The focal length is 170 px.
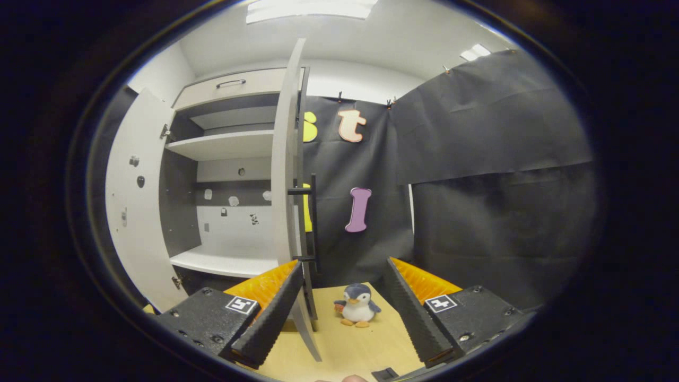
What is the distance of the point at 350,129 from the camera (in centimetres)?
107.0

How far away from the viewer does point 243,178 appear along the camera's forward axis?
0.675 m

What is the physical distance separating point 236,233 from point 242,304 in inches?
29.44

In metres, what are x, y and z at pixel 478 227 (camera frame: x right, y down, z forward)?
(0.620, 0.169, 0.564)

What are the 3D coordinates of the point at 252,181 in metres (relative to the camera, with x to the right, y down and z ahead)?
(-0.398, -0.069, 0.692)

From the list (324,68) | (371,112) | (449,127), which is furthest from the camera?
(324,68)

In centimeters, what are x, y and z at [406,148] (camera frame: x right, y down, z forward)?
(42.8, -34.0, 101.8)

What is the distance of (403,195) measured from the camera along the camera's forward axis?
1110mm

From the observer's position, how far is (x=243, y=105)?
0.482 m

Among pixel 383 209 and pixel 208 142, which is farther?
pixel 383 209

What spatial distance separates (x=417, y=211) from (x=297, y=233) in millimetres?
800

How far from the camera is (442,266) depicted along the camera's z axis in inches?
28.77

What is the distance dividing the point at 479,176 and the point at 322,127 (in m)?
0.961

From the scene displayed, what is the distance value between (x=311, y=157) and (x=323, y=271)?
2.648 feet

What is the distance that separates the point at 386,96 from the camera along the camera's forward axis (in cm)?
122.4

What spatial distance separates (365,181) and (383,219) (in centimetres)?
31.0

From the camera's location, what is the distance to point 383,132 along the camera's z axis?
114.4cm

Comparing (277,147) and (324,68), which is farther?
(324,68)

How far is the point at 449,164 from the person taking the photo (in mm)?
691

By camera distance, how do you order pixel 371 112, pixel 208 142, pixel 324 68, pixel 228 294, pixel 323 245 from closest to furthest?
pixel 228 294, pixel 208 142, pixel 323 245, pixel 371 112, pixel 324 68

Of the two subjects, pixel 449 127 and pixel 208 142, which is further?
pixel 449 127

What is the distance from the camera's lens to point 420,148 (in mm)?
888

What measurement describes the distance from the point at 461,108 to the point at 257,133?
87.3 centimetres
